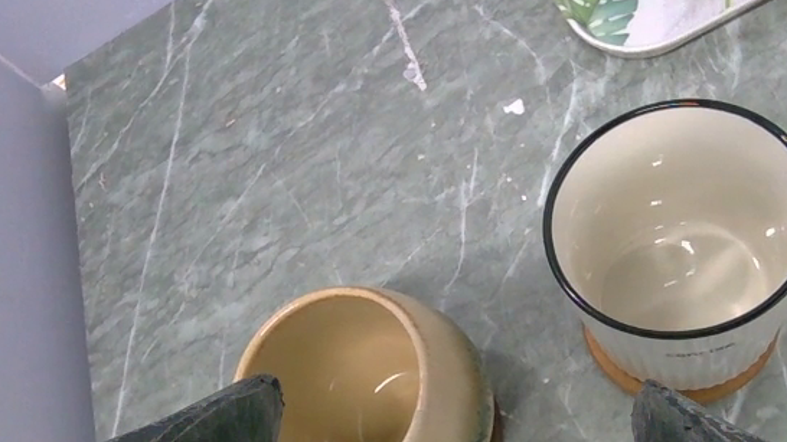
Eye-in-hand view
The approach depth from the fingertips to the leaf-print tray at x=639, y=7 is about 29 cm.
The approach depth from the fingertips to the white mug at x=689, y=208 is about 12 cm.
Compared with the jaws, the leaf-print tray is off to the right.
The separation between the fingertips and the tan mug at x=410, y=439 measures 8 cm.
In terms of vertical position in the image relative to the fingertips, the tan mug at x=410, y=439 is further down.
